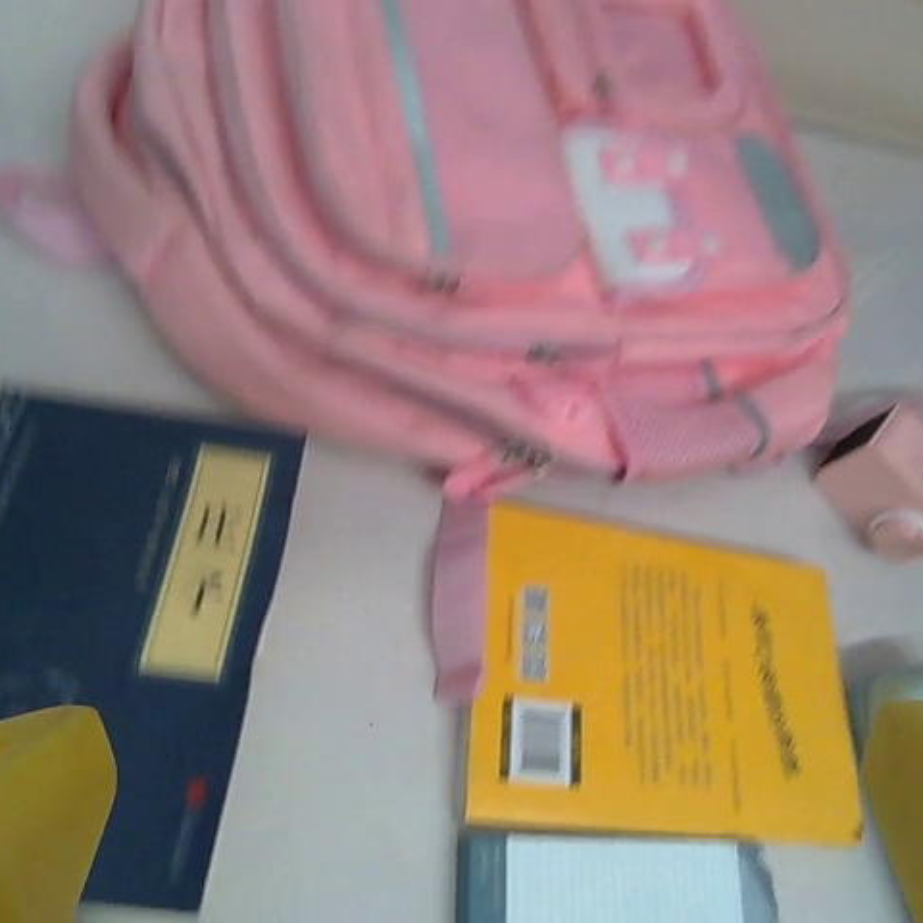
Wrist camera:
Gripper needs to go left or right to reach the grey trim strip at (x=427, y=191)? Left
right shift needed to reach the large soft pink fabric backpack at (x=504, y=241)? Yes
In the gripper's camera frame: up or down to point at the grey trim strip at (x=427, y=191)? Up
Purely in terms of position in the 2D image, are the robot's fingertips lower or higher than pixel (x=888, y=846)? Higher
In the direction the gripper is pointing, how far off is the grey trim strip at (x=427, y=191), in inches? 12.2 inches
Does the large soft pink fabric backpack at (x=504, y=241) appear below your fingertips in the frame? No
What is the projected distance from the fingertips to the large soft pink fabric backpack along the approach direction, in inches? 12.4 inches
